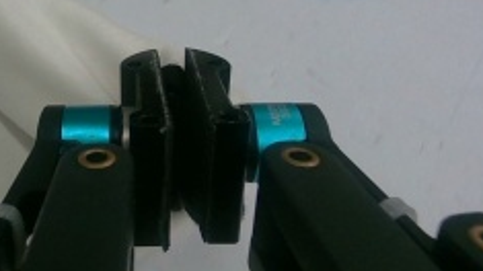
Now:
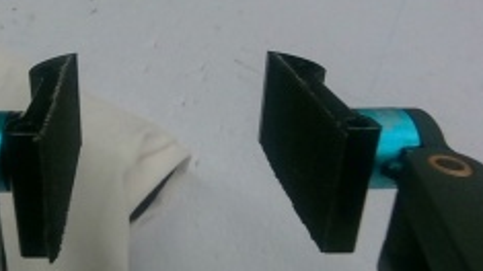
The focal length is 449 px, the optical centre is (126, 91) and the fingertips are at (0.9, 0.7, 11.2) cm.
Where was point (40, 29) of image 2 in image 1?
[111, 10]
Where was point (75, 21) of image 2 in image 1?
[146, 7]
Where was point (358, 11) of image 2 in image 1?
[442, 40]
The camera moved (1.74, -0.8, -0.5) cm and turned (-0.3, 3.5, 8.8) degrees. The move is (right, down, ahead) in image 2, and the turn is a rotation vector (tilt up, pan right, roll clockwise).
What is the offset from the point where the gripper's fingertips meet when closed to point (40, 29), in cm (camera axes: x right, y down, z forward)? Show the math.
Same point in image 1: (111, 10)
Lens distortion: small
Corrected for the turn = (111, 10) rotated by (0.3, -3.5, -8.8) degrees = (71, 13)
Disparity in x = 71 − 40 = 31 px
Pixels from centre = 71 − 126 = -55 px
Depth = (focal length × move right − pixels from centre × move ahead) / disparity = (449 × 1.74 − (-55) × (-0.5)) / 31 = (781.26 − 27.5) / 31 = 753.76 / 31 = 24.3 cm
Right of the camera = (x − centre x) × depth / focal length = (40 − 126) × 24.3 / 449 = -4.7 cm
Down from the camera = (y − centre y) × depth / focal length = (29 − 91) × 24.3 / 449 = -3.4 cm
From the fingertips = (right, down, depth) − fingertips = (-4.7, -3.4, 24.3) − (0.9, 0.7, 11.2) = (-5.6, -4.1, 13.1) cm
Is that point where the fingertips would close? no
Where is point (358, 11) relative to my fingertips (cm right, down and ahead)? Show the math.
Same point in image 1: (442, 40)
Lens distortion: small
Corrected for the turn = (442, 40) rotated by (0.3, -3.5, -8.8) degrees = (392, -4)
Disparity in x = 392 − 358 = 34 px
Pixels from centre = 392 − 126 = 266 px
Depth = (focal length × move right − pixels from centre × move ahead) / disparity = (449 × 1.74 − 266 × (-0.5)) / 34 = (781.26 − (-133)) / 34 = 914.26 / 34 = 26.9 cm
Right of the camera = (x − centre x) × depth / focal length = (358 − 126) × 26.9 / 449 = 13.9 cm
Down from the camera = (y − centre y) × depth / focal length = (11 − 91) × 26.9 / 449 = -4.8 cm
From the fingertips = (right, down, depth) − fingertips = (13.9, -4.8, 26.9) − (0.9, 0.7, 11.2) = (13.0, -5.5, 15.7) cm
Is that point where the fingertips would close? no
